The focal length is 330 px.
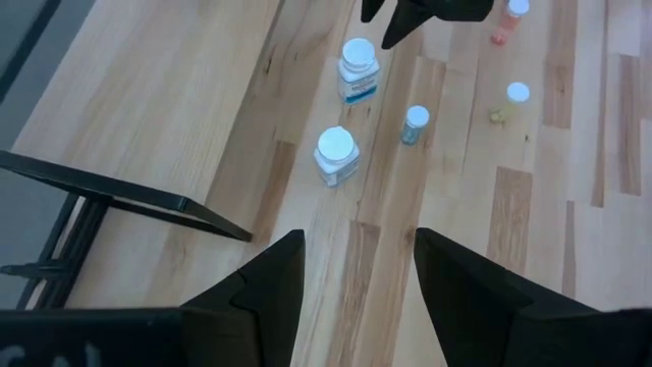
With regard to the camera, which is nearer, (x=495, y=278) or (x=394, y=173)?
(x=495, y=278)

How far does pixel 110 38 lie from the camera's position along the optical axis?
334mm

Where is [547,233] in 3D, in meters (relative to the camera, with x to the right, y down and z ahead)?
(0.272, 0.058, 0.407)

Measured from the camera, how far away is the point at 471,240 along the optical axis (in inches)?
16.11

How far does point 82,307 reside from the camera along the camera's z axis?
0.404 meters

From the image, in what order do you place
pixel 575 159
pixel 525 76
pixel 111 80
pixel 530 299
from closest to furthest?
pixel 530 299
pixel 111 80
pixel 575 159
pixel 525 76

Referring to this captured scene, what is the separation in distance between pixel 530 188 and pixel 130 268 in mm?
522

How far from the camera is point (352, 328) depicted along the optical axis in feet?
1.266

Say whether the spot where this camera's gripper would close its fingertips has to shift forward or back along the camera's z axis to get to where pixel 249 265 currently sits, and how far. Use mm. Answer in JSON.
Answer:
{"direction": "back", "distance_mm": 31}

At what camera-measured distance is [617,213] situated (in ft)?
1.346

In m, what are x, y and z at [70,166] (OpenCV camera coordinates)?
(-0.230, -0.018, 0.291)

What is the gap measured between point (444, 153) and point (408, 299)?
0.643 feet

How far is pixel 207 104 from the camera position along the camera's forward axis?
308mm

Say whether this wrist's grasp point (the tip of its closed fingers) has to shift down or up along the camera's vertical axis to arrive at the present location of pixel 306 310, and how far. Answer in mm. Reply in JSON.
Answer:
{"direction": "down", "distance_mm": 128}

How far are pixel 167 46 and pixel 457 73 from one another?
382 mm

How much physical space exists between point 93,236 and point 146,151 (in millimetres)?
214

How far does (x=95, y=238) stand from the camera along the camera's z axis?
429 mm

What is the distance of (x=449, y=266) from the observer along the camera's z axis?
0.080 metres

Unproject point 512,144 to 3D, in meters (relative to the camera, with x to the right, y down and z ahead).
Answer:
(0.249, -0.058, 0.443)

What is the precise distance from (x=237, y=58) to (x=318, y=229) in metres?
0.219

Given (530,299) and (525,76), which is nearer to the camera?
(530,299)

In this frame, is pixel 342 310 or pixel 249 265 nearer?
pixel 249 265

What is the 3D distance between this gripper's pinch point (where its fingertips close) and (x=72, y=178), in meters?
0.265

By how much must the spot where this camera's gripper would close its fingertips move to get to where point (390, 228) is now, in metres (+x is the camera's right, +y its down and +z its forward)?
(0.068, 0.033, 0.308)

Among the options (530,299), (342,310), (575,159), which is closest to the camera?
(530,299)

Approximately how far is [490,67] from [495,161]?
147mm

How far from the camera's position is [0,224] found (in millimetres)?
1264
